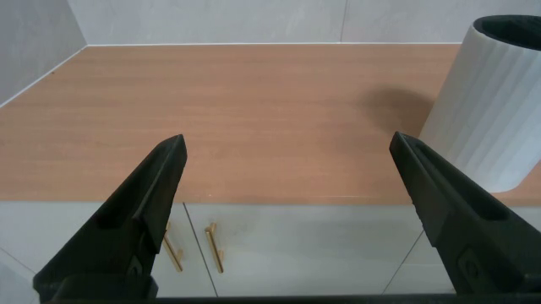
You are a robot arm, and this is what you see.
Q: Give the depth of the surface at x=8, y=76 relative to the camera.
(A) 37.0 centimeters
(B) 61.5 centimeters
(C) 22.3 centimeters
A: B
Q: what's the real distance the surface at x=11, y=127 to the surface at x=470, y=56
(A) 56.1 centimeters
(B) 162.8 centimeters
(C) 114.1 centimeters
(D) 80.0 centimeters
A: D
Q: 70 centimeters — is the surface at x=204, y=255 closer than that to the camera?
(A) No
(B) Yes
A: B
